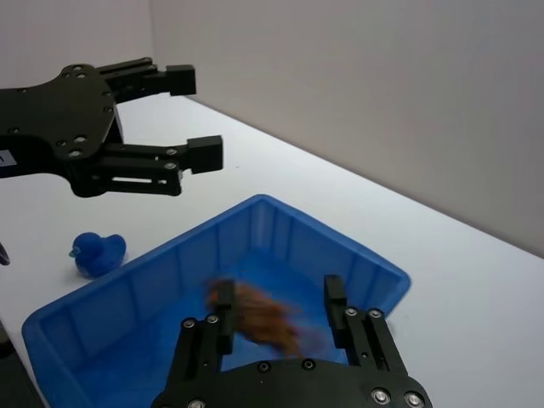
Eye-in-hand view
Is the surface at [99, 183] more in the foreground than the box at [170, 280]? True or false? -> true
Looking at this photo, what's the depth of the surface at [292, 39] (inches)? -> 21.5
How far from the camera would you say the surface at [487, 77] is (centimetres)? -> 39.8
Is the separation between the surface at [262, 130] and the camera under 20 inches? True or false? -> false
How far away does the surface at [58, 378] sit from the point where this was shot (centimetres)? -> 19.3
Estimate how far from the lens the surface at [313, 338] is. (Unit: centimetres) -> 30.7
